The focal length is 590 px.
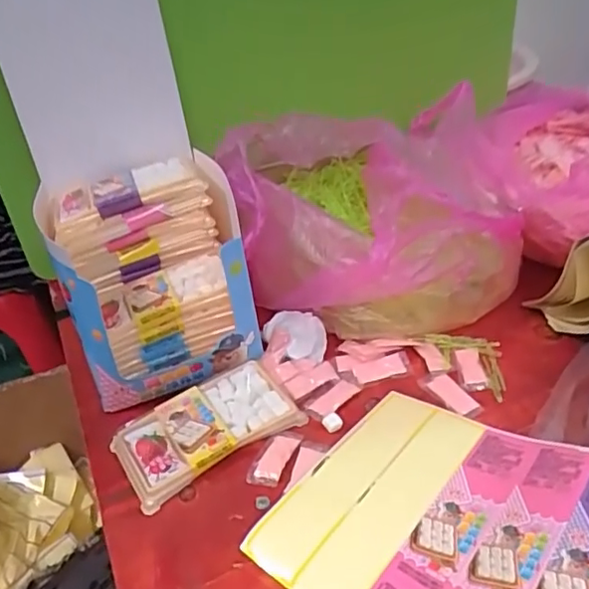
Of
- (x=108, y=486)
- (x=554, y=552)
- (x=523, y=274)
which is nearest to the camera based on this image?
(x=554, y=552)

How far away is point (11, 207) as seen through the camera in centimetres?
58.3

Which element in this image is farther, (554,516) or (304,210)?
(304,210)

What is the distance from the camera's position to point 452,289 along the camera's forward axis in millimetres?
508

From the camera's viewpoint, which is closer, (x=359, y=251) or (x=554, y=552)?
(x=554, y=552)

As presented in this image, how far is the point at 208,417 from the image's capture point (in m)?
0.46

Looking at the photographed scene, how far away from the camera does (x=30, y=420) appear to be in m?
1.17

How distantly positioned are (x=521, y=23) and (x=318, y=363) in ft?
1.67

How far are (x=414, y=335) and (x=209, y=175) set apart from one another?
0.24 m

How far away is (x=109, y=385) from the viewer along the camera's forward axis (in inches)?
19.14

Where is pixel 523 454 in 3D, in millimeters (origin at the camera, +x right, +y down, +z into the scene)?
(155, 108, 400)

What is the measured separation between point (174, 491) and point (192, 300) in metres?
0.15

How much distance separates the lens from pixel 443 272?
1.630ft

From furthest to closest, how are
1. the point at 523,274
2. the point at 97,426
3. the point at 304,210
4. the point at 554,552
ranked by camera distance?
the point at 523,274 → the point at 304,210 → the point at 97,426 → the point at 554,552

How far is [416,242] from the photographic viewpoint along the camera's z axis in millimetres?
484

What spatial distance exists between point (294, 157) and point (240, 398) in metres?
0.30

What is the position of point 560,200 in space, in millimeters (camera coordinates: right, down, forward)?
(240, -85, 533)

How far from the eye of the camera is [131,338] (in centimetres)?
48.9

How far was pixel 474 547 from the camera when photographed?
356 mm

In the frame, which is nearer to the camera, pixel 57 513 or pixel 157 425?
pixel 157 425

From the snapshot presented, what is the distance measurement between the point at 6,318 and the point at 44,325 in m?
0.09

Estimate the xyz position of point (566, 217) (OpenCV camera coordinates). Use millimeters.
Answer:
(246, -70, 535)

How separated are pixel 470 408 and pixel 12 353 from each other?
1542mm
